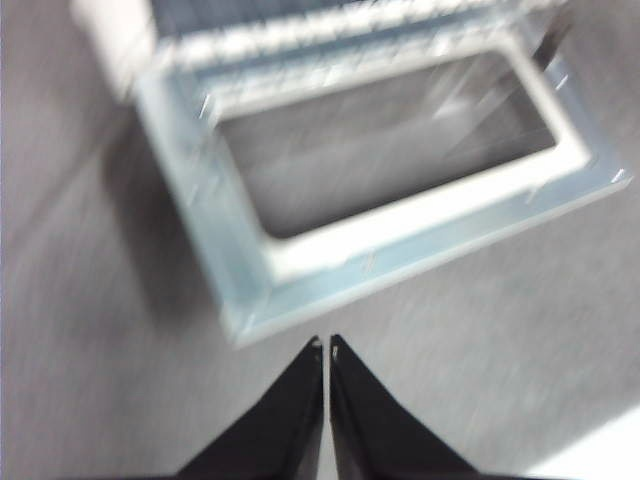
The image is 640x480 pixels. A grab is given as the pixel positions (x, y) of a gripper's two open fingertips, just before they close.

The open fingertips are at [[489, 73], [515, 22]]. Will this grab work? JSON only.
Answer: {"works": false, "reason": "misses"}

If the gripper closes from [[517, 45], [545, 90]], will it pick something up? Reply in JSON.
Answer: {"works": true}

